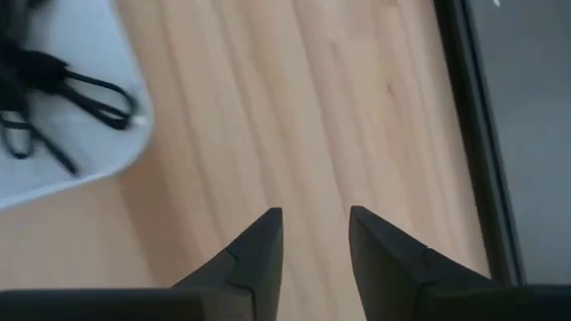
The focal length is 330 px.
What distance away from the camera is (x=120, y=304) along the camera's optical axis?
35 millimetres

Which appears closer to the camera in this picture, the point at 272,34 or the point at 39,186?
the point at 39,186

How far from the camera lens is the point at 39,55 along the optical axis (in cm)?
17.3

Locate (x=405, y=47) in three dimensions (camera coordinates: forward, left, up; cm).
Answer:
(27.2, -10.0, 9.4)

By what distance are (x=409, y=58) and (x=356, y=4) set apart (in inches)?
2.46

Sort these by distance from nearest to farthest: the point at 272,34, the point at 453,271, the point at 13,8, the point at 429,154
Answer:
the point at 453,271 < the point at 13,8 < the point at 272,34 < the point at 429,154

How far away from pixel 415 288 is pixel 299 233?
7.02 inches

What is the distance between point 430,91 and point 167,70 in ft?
0.695

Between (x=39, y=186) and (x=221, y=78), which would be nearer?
(x=39, y=186)

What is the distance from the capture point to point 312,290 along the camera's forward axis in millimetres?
240

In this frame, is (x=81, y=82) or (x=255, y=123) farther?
(x=255, y=123)

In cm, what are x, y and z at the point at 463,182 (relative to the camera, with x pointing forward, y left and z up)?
(29.1, -15.9, -2.0)

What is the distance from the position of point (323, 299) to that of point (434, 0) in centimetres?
26.5

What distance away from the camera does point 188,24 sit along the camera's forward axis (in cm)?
21.4

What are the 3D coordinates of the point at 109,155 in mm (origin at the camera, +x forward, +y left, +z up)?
(192, 103, 3)

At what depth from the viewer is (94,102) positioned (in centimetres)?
18.6

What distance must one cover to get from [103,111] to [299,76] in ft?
0.425

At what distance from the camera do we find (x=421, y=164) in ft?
0.904

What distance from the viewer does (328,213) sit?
24.6cm

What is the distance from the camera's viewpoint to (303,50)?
0.792 ft

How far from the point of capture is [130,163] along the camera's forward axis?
20.0 cm

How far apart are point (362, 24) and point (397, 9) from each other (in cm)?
3.8

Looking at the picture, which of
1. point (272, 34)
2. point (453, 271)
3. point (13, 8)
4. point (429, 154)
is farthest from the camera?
point (429, 154)
